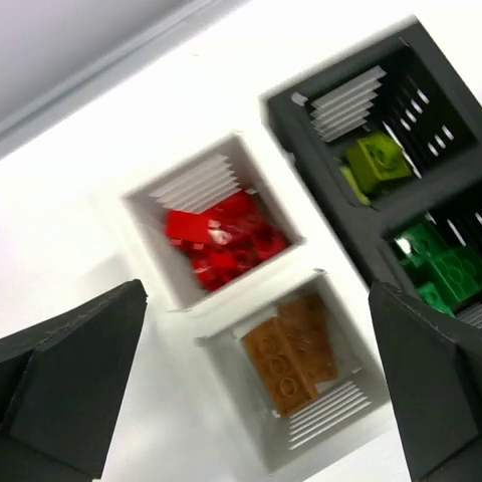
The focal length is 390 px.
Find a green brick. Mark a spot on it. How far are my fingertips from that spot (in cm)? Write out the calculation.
Where the fingertips would meet: at (255, 290), depth ~ 14.9 cm
Green brick: at (377, 161), depth ~ 27.6 cm
Ahead = object depth - fingertip depth = 27.6 - 14.9 = 12.7 cm
Right of the fingertips ~ 8.0 cm
Down from the fingertips ~ -7.5 cm
Straight-line distance = sqrt(ahead**2 + right**2 + down**2) = sqrt(12.7**2 + 8.0**2 + (-7.5)**2) = 16.8 cm
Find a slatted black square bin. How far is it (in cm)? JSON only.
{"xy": [417, 200], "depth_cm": 21.4}
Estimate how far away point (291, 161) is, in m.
0.226
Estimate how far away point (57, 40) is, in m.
0.367
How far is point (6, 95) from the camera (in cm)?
38.0
